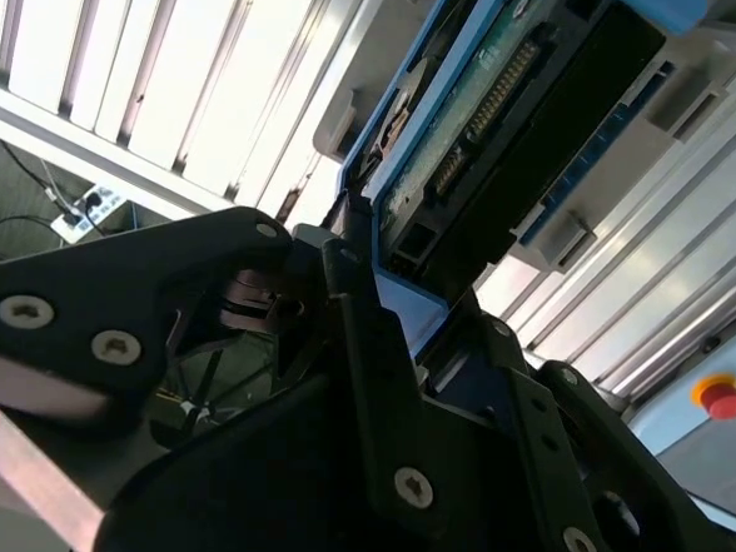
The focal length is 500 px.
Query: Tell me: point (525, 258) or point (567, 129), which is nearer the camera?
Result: point (567, 129)
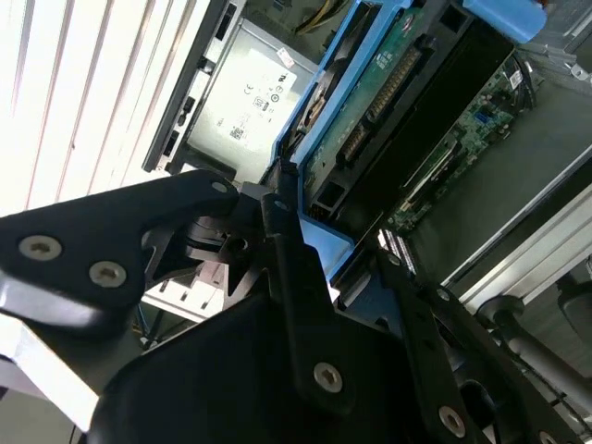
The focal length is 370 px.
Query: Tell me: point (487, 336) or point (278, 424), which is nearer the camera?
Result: point (278, 424)
